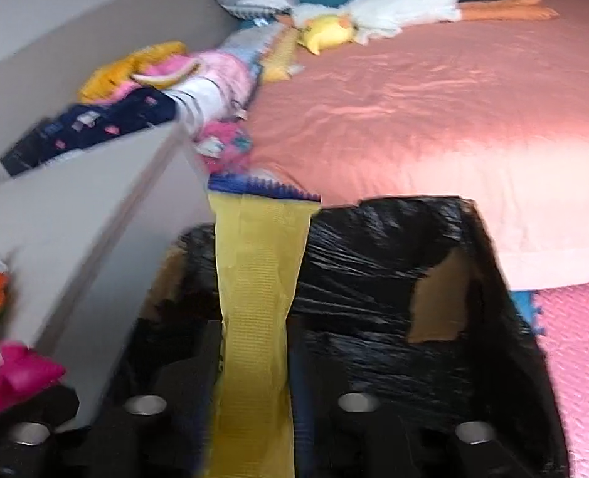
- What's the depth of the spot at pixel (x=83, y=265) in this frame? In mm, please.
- 287 millimetres
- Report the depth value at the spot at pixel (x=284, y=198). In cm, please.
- 14.5 centimetres
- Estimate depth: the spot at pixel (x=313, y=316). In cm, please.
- 44.5 centimetres
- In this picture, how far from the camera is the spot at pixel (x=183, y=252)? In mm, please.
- 409 millimetres
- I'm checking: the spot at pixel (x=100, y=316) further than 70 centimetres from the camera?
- no
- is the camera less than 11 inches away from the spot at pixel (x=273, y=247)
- yes
